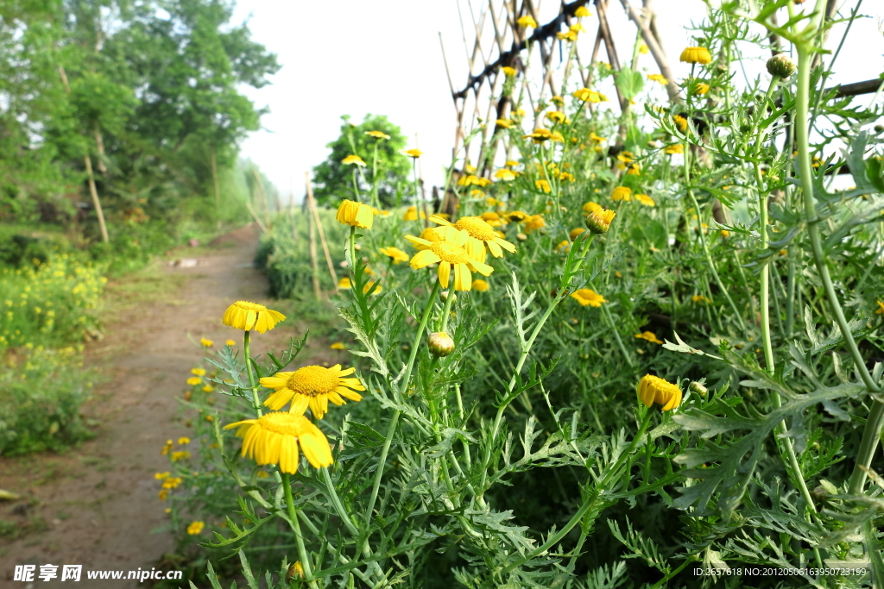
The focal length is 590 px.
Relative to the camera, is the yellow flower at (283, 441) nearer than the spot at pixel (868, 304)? Yes
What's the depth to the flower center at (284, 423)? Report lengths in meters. Approximately 0.270 meters.
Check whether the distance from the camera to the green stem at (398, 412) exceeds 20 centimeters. Yes
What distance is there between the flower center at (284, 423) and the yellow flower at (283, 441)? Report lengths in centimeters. About 0.9 centimeters, straight-line.
